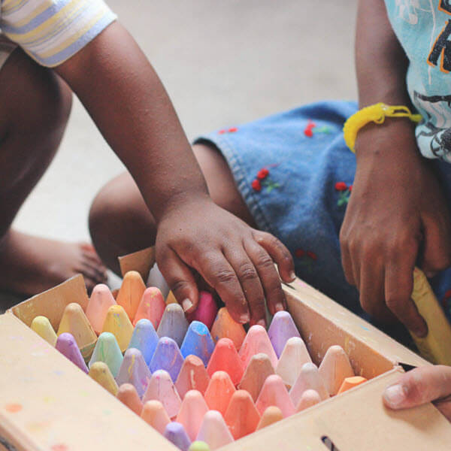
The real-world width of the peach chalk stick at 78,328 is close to 21mm.
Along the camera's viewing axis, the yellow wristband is 740mm out.
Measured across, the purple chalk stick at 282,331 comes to 21mm.
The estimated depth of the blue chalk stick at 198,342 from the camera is 651mm.
